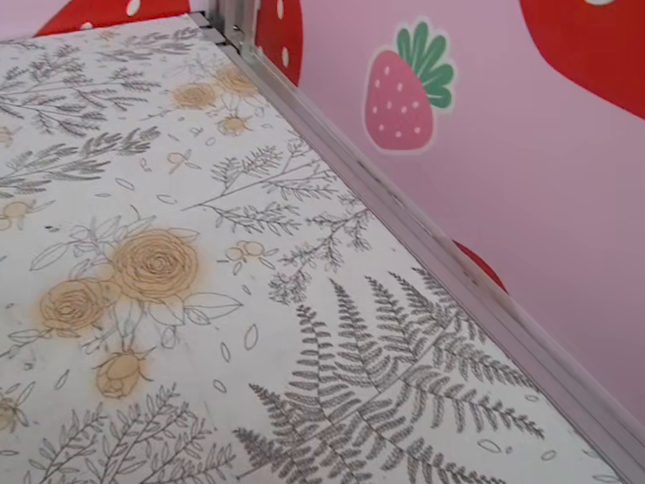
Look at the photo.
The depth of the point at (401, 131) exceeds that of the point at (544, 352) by 8 cm.
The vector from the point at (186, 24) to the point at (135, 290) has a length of 25 cm.
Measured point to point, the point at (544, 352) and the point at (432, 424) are 8 cm apart.
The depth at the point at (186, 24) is 44 cm.
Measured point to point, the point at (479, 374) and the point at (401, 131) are 16 cm apart.
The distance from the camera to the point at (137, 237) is 28 cm.
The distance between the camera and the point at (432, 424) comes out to 24 cm.
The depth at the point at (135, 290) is 26 cm.
